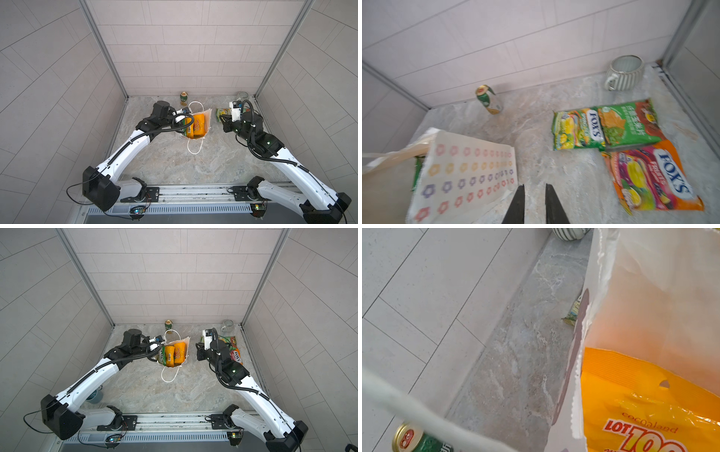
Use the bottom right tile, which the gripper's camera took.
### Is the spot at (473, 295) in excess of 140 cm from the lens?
Nope.

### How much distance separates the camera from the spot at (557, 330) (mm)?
About 543 mm from the camera.

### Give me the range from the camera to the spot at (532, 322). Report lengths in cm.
Its depth is about 58.9 cm.

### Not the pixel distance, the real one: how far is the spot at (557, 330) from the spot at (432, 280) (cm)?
About 23.3 cm.

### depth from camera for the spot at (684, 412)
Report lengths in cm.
About 21.1 cm.

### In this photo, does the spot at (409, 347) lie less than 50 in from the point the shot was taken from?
Yep.

